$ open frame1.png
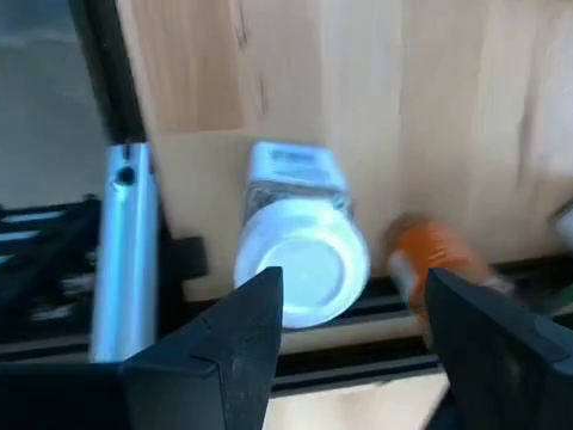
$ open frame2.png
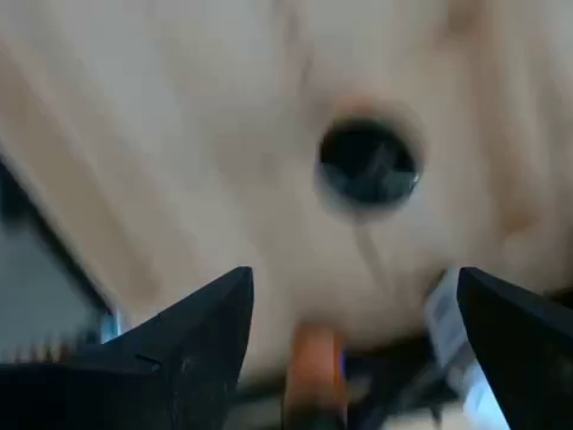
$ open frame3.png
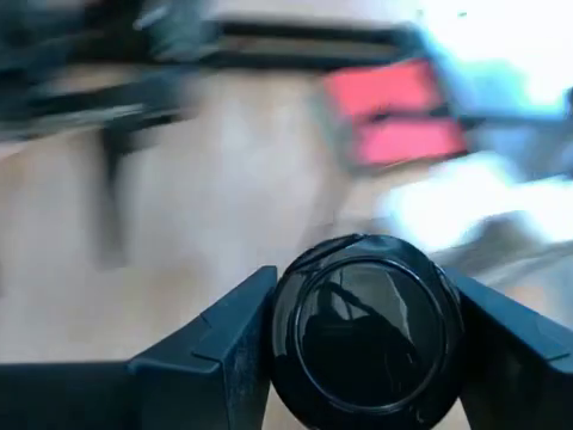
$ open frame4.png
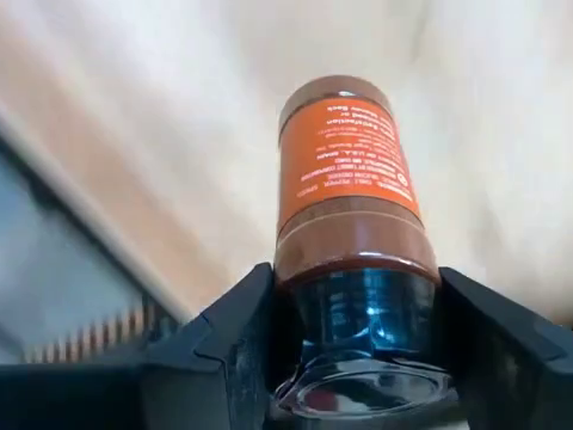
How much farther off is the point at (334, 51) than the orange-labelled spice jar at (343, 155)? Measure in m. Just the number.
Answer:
0.087
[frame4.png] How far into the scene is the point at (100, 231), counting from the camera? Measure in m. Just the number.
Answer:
0.261
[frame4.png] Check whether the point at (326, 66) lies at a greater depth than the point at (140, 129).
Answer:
no
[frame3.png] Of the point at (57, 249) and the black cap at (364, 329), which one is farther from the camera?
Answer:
point at (57, 249)
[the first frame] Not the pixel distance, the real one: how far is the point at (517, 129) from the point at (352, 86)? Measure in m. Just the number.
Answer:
0.106
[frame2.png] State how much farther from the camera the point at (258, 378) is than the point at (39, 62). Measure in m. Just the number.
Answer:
0.091
